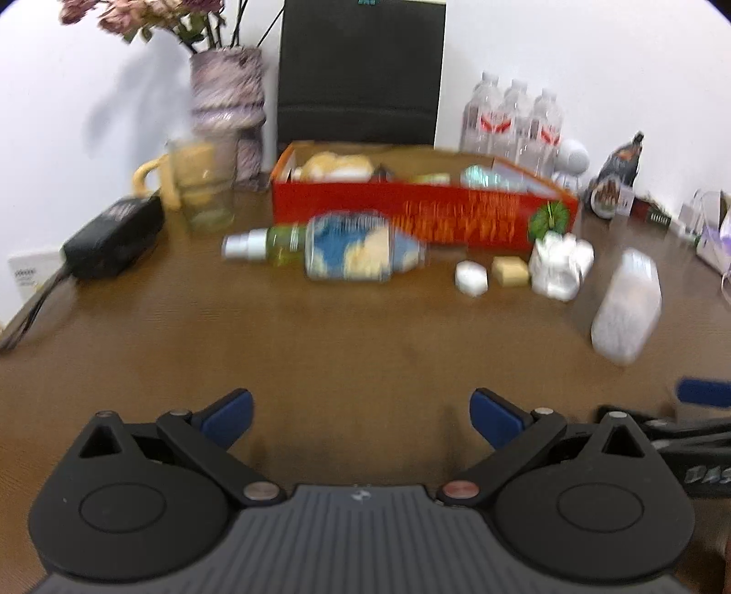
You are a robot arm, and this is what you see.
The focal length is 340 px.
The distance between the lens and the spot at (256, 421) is 16 cm.
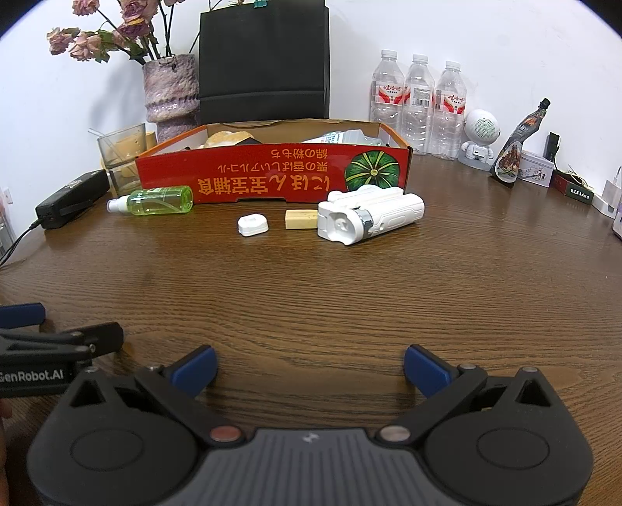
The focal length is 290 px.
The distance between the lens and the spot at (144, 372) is 8 cm.
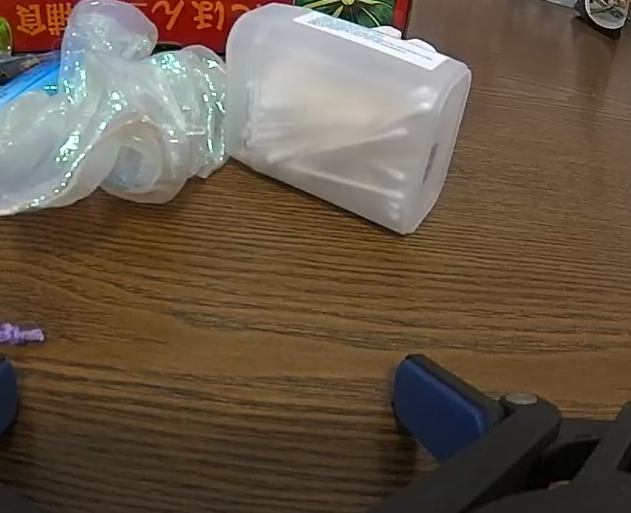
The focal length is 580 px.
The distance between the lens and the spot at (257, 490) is 13 cm.
